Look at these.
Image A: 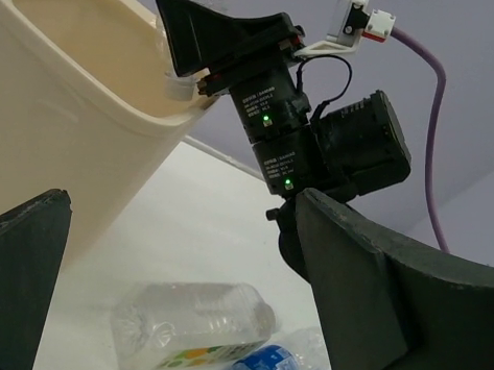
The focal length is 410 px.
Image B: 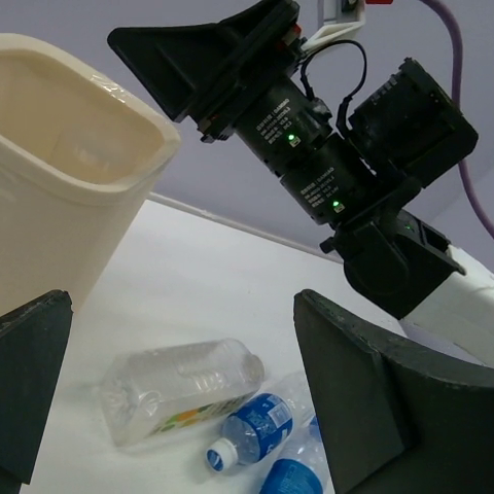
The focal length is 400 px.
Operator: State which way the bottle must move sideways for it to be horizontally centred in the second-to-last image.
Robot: right
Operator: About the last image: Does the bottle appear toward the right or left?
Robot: left
